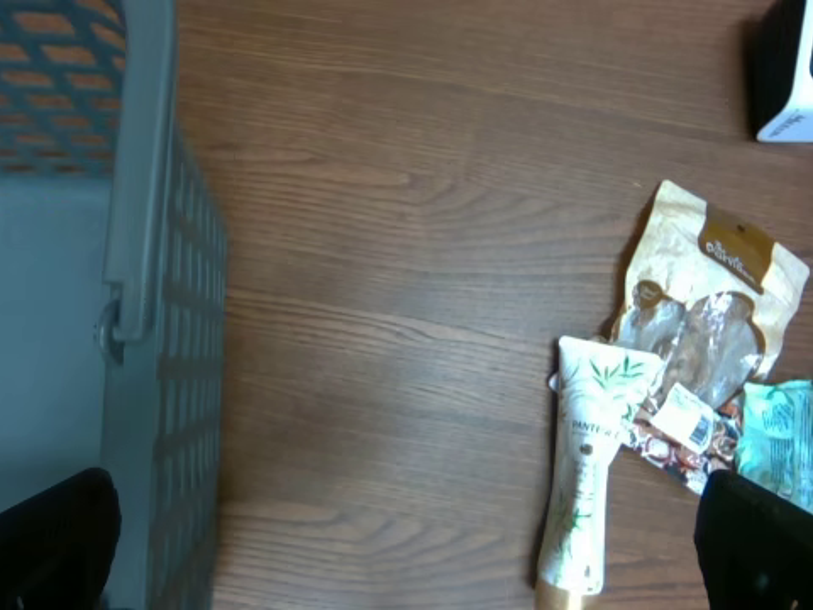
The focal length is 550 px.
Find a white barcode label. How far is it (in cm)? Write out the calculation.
Pixel: (685, 417)
Opposite edges: (662, 402), (711, 435)
Size in pixels = √((711 - 662)² + (435 - 402)²) = 59 px
True size ≈ 5.0 cm
Distance from the camera = focal length × true size / size in pixels = 550 × 5.0 / 59 = 46.6 cm
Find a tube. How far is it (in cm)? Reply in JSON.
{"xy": [608, 373], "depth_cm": 44.2}
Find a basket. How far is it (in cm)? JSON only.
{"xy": [41, 243], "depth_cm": 42.0}
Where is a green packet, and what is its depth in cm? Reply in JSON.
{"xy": [778, 454], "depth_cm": 43.9}
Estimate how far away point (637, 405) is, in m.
0.441
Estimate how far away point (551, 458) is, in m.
0.462
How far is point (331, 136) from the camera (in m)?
0.478
